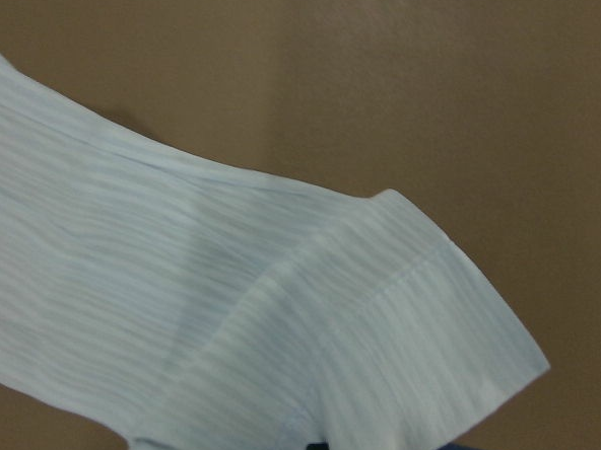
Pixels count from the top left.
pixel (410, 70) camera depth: 191 mm
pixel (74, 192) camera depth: 193 mm
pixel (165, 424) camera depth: 184 mm
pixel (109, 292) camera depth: 191 mm
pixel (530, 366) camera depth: 185 mm
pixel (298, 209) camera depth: 190 mm
